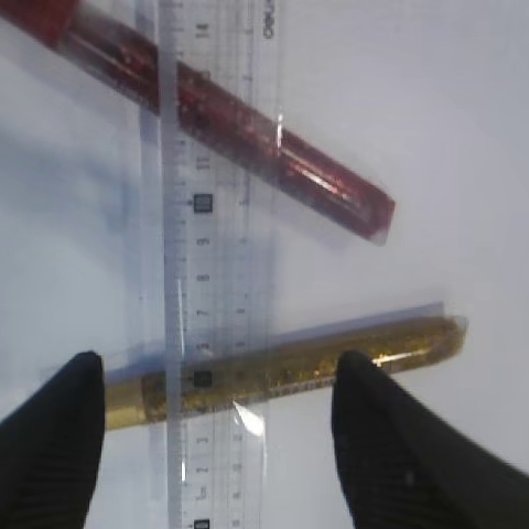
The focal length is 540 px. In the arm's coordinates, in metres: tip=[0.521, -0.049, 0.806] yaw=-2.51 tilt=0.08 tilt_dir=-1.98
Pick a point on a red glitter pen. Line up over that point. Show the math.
Red glitter pen: pixel (95, 41)
Going straight down, the gripper lands at: (209, 308)
Offset right in the image ≈ -0.027 m
Offset up in the image ≈ 0.073 m
Image right, in the arm's axes = (cos(yaw), sin(yaw)) = (cos(-2.51), sin(-2.51)) = (-0.807, -0.590)
Image up, in the arm's axes = (-sin(yaw), cos(yaw)) = (0.590, -0.807)
Move = offset right × image right + offset up × image up = -0.027 × (-0.807, -0.590) + 0.073 × (0.590, -0.807) = (0.065, -0.043) m
Target = tip + move = (0.521, -0.049) + (0.065, -0.043) = (0.586, -0.092) m
Distance to move = √(0.065² + (-0.043)²) = 0.078 m
Lined up before the move (within 0.02 m)? 0.078 ≥ 0.02, so no
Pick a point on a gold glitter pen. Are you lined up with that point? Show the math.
Gold glitter pen: pixel (419, 342)
Going straight down, the gripper lands at: (209, 308)
Offset right in the image ≈ 0.060 m
Offset up in the image ≈ -0.008 m
Image right, in the arm's axes = (cos(yaw), sin(yaw)) = (cos(-2.51), sin(-2.51)) = (-0.807, -0.590)
Image up, in the arm's axes = (-sin(yaw), cos(yaw)) = (0.590, -0.807)
Move = offset right × image right + offset up × image up = 0.060 × (-0.807, -0.590) + (-0.008) × (0.590, -0.807) = (-0.053, -0.029) m
Target = tip + move = (0.521, -0.049) + (-0.053, -0.029) = (0.468, -0.078) m
Distance to move = √((-0.053)² + (-0.029)²) = 0.060 m
Lined up (within 0.02 m)? 0.060 ≥ 0.02, so no
